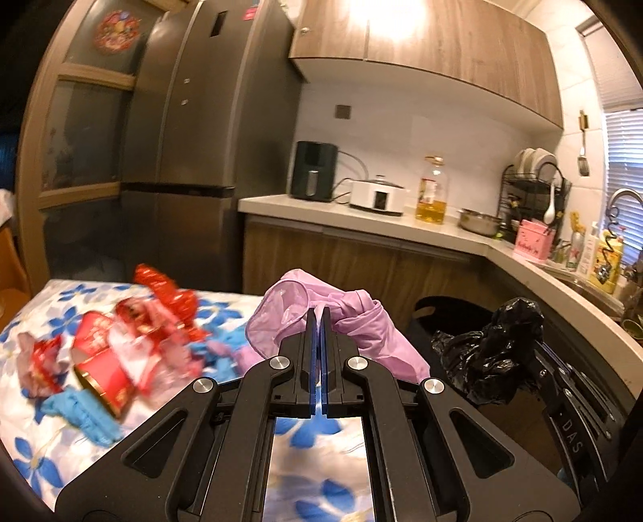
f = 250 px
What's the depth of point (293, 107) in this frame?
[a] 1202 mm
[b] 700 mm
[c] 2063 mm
[a]
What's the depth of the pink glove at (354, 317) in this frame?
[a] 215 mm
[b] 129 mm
[b]
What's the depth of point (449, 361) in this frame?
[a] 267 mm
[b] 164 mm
[b]
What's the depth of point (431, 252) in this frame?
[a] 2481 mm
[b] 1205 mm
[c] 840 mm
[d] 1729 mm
[c]
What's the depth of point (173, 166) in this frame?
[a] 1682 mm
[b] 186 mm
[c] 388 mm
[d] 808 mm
[d]
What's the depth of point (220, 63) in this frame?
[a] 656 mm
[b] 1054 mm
[a]
